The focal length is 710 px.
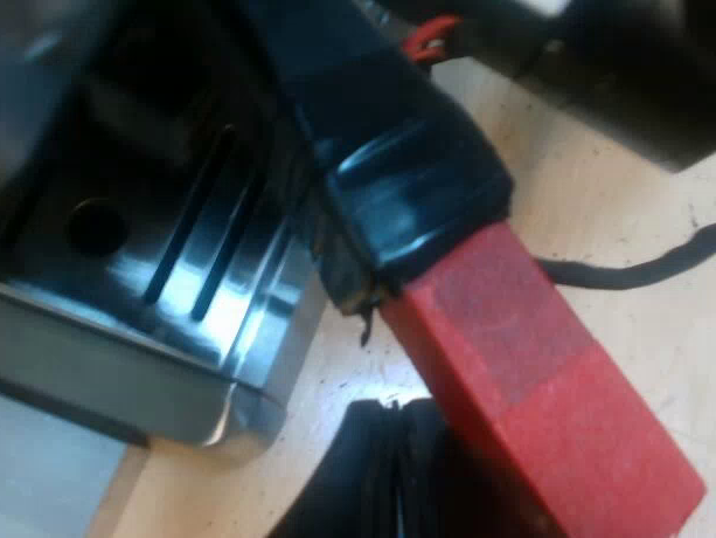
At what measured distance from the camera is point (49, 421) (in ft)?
0.71

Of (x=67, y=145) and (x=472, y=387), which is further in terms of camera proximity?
(x=67, y=145)

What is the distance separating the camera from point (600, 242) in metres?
0.32

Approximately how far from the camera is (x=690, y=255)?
12.76 inches

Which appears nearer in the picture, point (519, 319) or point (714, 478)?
point (519, 319)

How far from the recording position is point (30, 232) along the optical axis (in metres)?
0.22

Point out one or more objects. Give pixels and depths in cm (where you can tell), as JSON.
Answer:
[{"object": "pale wooden table", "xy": [641, 200], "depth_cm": 32.9}, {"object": "black cable", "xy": [641, 271]}]

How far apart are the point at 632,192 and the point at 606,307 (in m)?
0.06

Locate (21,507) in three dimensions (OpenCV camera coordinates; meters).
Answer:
(-0.098, 0.069, 0.208)

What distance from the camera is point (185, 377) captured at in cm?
21.9

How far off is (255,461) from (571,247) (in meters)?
0.17

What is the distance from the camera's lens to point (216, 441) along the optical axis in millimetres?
219

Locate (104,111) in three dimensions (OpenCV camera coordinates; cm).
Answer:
(-8.4, -5.2, 24.0)

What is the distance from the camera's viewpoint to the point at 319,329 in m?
0.29

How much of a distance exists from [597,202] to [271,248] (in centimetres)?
16.6

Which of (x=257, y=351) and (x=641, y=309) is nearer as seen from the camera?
(x=257, y=351)

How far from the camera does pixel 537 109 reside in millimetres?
333

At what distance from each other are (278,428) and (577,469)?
0.18 m
